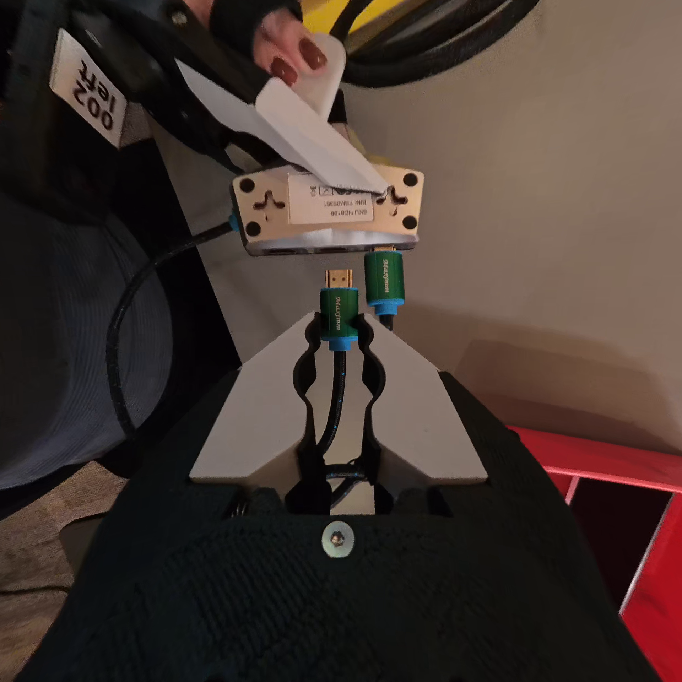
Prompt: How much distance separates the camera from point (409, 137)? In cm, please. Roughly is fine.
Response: 25 centimetres

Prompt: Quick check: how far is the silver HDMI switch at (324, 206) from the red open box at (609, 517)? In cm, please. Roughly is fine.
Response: 36 centimetres

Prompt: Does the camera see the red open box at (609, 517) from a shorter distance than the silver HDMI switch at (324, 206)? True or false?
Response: false

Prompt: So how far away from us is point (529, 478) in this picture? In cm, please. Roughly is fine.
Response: 6 centimetres

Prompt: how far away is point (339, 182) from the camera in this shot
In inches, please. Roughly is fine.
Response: 5 inches

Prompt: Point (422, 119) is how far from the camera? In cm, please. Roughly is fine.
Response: 25 centimetres

